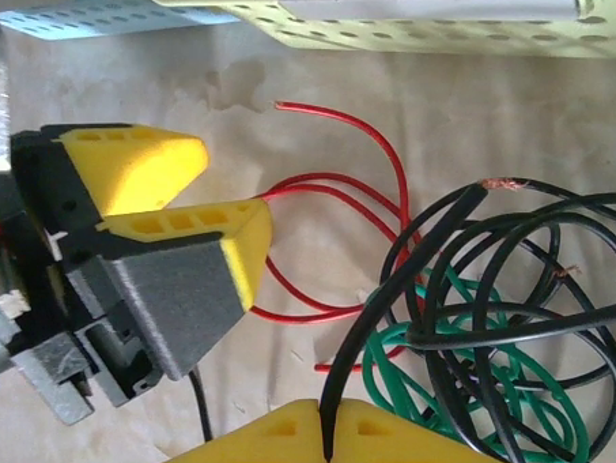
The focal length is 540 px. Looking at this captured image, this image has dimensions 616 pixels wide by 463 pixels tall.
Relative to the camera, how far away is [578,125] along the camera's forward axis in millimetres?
185

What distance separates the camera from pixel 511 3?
120 mm

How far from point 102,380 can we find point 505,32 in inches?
6.86

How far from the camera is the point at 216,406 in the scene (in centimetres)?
26.3

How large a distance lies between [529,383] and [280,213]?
12.8cm

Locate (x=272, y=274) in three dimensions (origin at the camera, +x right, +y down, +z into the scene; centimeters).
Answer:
(-1.6, 2.0, 24.9)

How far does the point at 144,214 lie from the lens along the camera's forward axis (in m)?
0.18

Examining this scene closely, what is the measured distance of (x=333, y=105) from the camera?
0.24 metres

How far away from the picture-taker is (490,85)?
202 mm

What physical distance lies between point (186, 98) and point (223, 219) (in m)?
0.13

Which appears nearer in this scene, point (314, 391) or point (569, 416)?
point (569, 416)

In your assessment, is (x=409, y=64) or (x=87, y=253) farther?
(x=409, y=64)

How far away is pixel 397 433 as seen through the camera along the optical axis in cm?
7.7

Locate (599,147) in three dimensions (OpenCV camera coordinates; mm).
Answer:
(100, -29, 181)

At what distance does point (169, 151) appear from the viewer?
0.25 meters

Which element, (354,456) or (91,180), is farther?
(91,180)

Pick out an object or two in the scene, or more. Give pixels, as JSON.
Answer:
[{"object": "interlaced green cable", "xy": [524, 406]}]

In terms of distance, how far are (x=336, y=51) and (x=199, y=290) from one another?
0.13 meters
